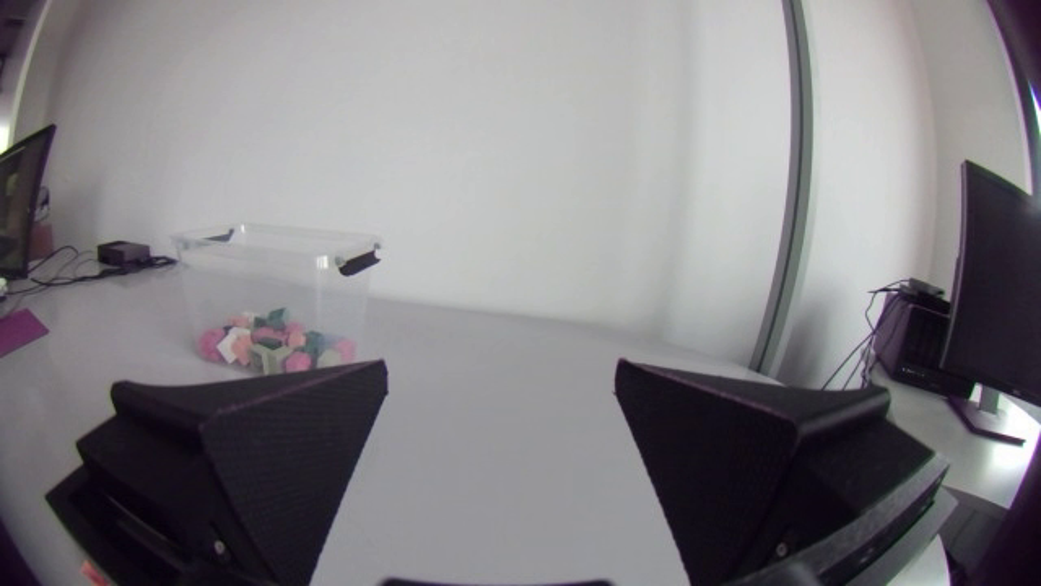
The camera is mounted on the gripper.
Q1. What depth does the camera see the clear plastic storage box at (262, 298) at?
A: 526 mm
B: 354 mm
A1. B

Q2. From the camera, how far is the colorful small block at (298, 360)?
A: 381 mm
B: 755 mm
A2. A

